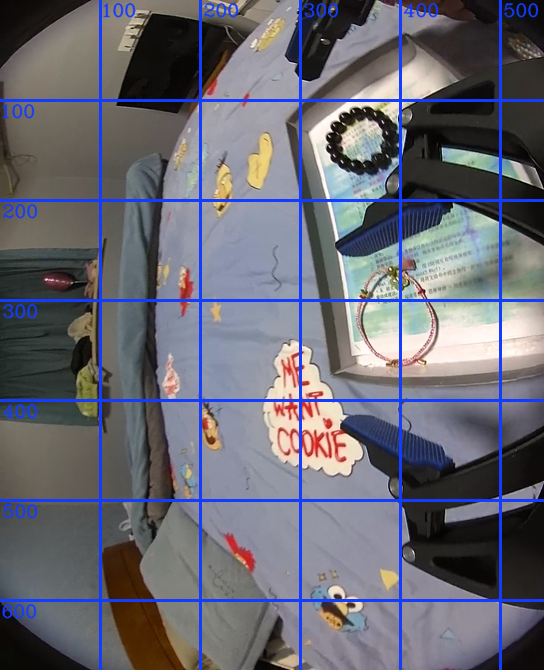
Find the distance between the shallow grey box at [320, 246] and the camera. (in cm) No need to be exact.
23
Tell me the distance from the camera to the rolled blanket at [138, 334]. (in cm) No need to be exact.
92
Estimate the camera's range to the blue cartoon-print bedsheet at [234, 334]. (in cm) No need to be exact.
42
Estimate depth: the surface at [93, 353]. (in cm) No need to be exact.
169
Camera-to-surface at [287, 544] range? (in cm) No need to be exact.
29
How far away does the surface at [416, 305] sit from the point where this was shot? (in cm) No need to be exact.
18
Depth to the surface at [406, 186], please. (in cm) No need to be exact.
6
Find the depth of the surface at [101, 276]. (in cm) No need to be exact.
178
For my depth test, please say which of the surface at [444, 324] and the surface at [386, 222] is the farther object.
surface at [444, 324]
